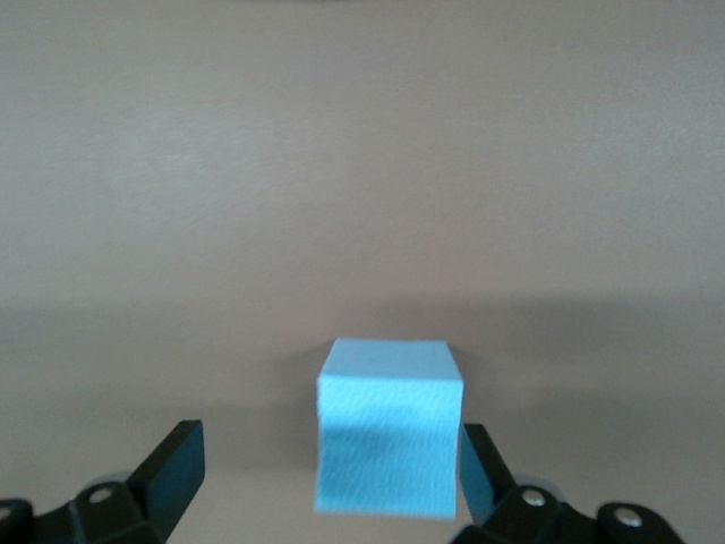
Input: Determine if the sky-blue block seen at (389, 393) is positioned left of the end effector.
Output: no
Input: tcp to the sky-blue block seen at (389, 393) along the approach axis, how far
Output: around 11 mm
